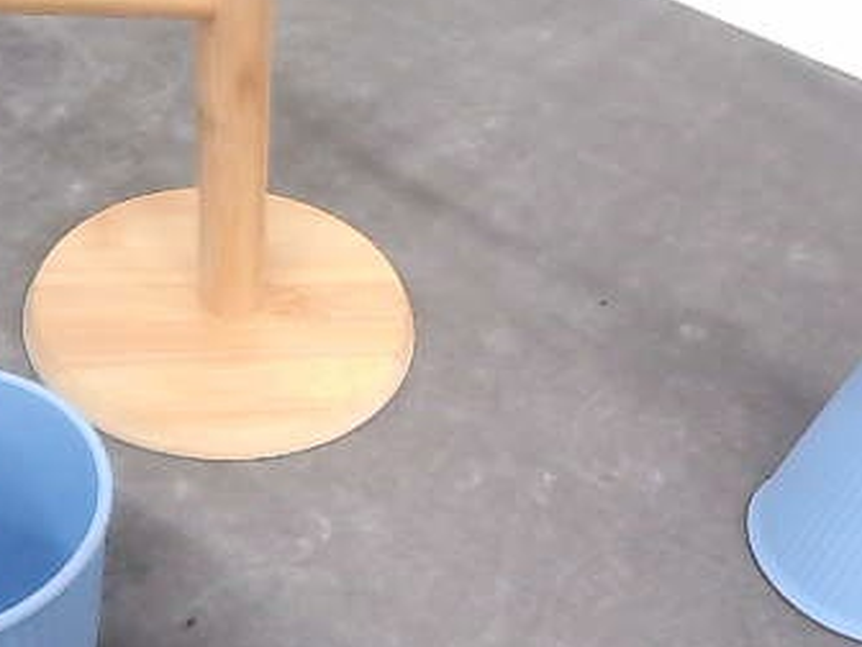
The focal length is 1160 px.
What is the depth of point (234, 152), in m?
0.40
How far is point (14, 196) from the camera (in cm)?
49.6
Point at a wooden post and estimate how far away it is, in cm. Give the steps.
Location: (227, 188)
Edges: (198, 86), (270, 86)
Span in pixels = 270 - 198 = 72 px
Actual span ≈ 2.3 cm
Depth = focal length × actual span / span in pixels = 1160 × 2.3 / 72 = 37.1 cm
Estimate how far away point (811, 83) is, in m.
0.66
